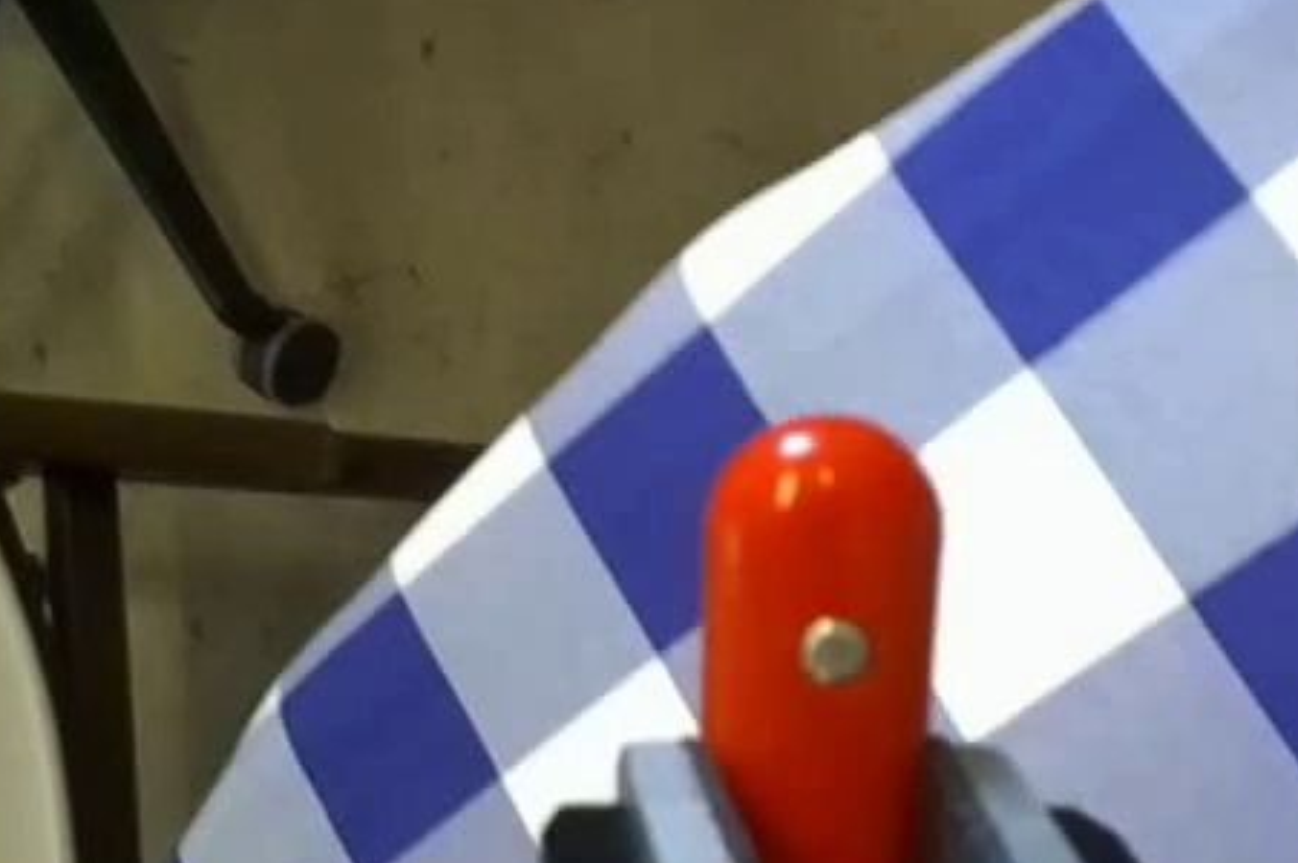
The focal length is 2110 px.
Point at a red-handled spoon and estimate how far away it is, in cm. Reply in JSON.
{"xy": [824, 605], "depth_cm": 16.1}
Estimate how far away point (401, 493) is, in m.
1.28
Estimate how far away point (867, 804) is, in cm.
16.5
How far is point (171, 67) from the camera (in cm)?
156.6
